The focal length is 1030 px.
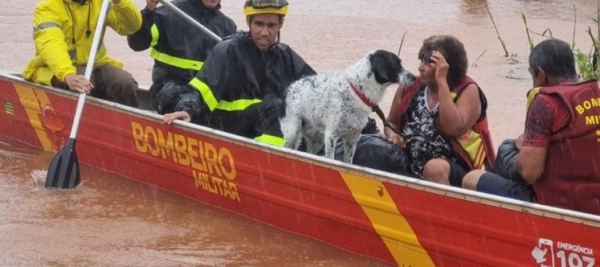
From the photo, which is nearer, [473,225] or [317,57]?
[473,225]

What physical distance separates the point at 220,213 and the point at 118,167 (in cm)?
113

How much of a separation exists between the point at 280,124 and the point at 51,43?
83.5 inches

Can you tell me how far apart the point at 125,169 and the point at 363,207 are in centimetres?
246

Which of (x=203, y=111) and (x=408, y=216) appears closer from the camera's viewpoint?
(x=408, y=216)

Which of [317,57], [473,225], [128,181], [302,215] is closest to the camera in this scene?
[473,225]

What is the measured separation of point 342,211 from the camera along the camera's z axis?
5793mm

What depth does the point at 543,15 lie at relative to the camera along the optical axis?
18.0m

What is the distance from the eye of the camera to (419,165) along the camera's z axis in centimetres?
593

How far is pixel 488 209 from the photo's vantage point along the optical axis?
493 centimetres

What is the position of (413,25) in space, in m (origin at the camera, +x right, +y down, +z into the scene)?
(1.84, -1.75, 16.72)

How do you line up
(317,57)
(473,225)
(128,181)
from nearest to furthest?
(473,225) → (128,181) → (317,57)

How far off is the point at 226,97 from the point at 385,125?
1.12 m

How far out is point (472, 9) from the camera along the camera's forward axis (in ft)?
61.3

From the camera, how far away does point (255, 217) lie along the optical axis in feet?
21.4

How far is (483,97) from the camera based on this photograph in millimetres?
5770

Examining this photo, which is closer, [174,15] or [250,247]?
[250,247]

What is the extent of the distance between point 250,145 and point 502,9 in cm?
1325

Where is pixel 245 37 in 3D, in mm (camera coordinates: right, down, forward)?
(-349, -607, 6562)

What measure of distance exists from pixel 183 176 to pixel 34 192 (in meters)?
1.19

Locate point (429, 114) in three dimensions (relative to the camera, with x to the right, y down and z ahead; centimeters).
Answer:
(73, -11, 582)

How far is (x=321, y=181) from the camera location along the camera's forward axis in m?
5.80

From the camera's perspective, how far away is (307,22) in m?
16.6
